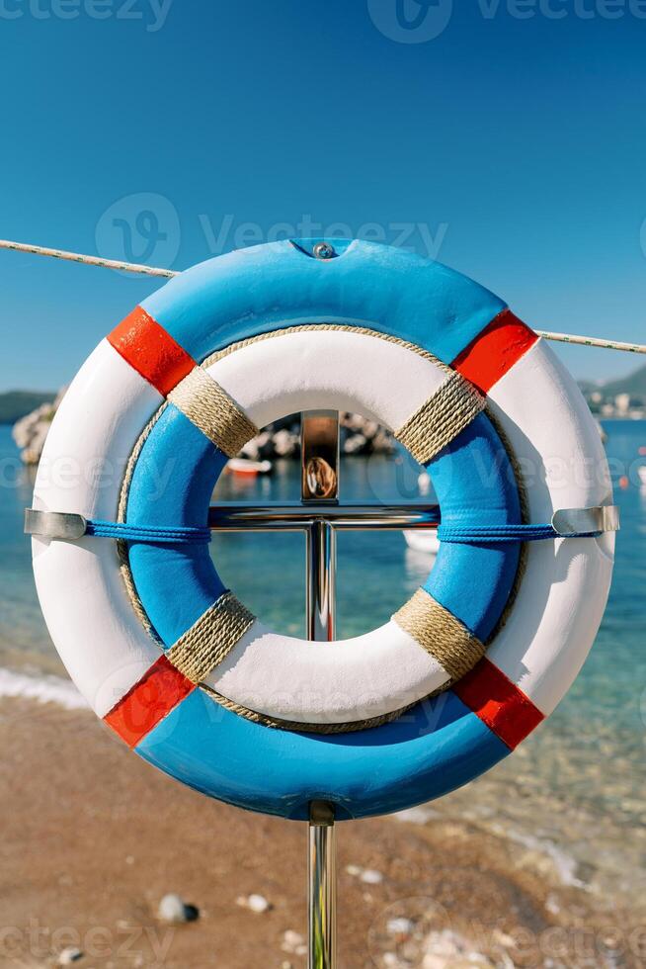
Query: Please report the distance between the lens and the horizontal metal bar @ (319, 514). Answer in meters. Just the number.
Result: 1.3
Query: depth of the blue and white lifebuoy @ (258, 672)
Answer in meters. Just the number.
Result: 1.2
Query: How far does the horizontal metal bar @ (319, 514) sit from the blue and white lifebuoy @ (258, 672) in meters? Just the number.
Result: 0.2
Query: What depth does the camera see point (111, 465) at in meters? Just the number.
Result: 1.2
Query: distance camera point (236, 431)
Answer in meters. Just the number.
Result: 1.2
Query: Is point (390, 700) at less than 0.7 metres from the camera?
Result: No
